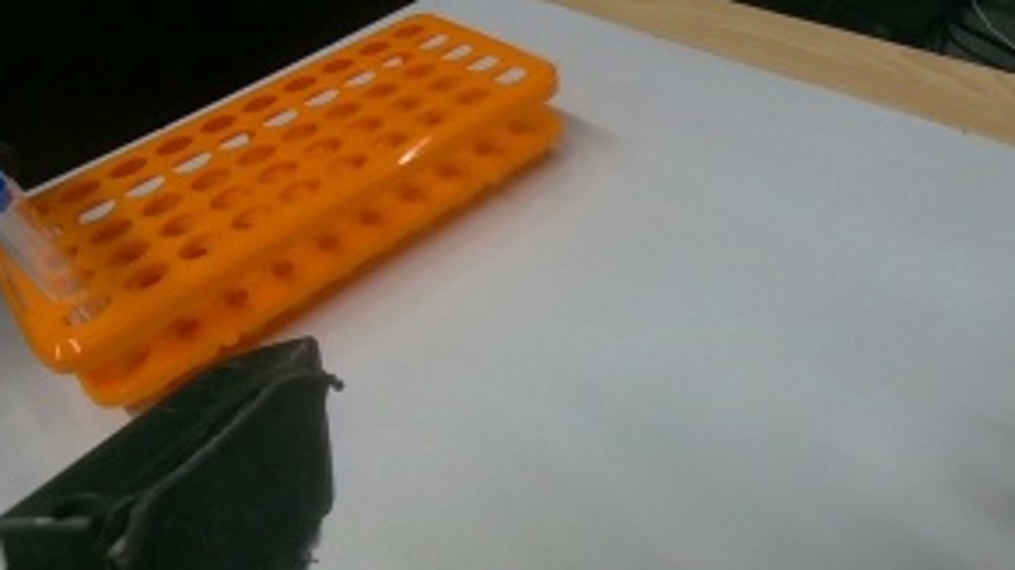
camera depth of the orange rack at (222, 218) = 30.8cm
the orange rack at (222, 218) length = 24.0cm
